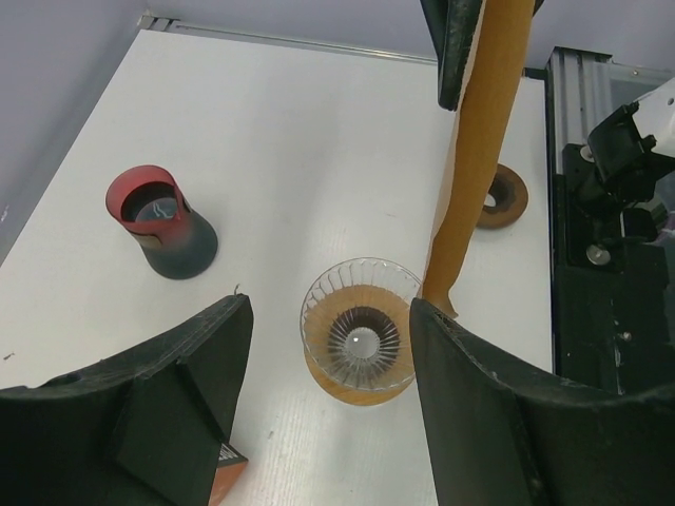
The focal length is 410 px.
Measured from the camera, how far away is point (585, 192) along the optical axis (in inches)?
20.81

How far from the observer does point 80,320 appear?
0.50m

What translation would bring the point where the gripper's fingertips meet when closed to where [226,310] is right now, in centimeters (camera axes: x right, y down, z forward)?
(-3.0, 0.0, -2.7)

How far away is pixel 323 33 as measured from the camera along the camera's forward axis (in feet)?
2.42

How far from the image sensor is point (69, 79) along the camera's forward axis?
0.62 metres

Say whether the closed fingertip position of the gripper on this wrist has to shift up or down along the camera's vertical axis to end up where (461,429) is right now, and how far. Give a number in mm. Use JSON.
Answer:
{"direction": "down", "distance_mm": 18}

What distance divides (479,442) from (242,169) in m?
0.57

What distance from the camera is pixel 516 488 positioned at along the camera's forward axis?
0.06m

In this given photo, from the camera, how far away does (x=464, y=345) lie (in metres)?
0.10

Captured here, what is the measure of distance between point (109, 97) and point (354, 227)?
45.4 centimetres

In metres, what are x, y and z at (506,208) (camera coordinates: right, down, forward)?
(0.214, -0.063, 0.534)

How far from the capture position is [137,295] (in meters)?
0.51

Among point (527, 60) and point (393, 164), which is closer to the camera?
point (393, 164)

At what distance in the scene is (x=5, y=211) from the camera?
0.56 meters

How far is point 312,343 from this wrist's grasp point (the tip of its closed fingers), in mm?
199

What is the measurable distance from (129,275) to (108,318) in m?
0.06

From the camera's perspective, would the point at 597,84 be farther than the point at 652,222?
Yes

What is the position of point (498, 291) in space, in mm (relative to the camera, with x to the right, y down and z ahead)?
(194, 43, 512)

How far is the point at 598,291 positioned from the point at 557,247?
0.07 m

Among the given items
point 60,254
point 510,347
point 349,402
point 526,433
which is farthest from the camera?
point 60,254

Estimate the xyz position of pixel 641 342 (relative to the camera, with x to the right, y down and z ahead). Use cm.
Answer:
(35.4, 10.1, 48.2)

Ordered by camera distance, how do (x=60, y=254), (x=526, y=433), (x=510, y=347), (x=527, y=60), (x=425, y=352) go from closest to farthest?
(x=526, y=433) → (x=425, y=352) → (x=510, y=347) → (x=60, y=254) → (x=527, y=60)

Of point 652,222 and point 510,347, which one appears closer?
point 510,347

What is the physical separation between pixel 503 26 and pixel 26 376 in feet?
1.89

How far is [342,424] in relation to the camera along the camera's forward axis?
0.45 metres

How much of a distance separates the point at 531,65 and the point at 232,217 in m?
0.58

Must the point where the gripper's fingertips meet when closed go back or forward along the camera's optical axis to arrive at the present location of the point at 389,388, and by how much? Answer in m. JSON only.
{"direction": "forward", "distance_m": 0.167}
